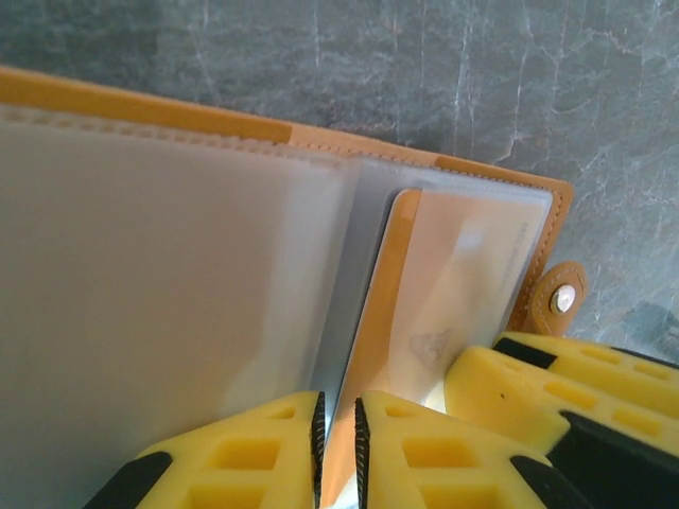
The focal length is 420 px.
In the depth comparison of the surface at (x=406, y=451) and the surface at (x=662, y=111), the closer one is the surface at (x=406, y=451).
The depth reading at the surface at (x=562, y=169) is 12.9 cm.
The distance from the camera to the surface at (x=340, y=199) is 8.0 cm.
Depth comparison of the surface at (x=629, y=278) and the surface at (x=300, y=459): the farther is the surface at (x=629, y=278).
